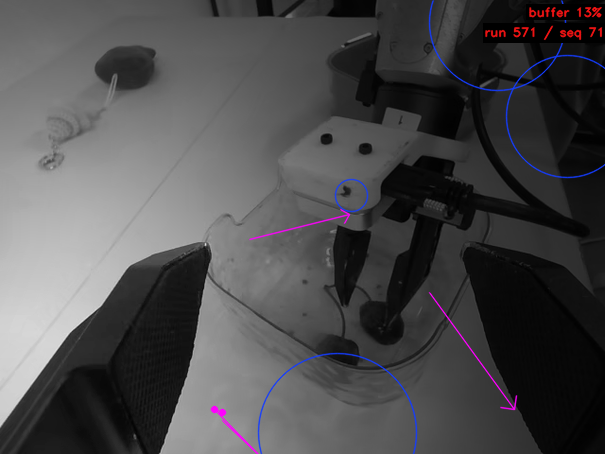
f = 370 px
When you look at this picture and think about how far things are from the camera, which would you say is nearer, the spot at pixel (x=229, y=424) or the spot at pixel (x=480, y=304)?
the spot at pixel (x=480, y=304)

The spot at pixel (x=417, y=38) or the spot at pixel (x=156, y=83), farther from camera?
the spot at pixel (x=156, y=83)

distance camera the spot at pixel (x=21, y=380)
approximately 248mm

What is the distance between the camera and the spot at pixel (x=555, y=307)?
approximately 65mm

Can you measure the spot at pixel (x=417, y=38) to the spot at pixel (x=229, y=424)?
approximately 232mm

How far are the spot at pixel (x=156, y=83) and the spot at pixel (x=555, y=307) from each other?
approximately 592mm

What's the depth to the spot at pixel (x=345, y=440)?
approximately 212mm

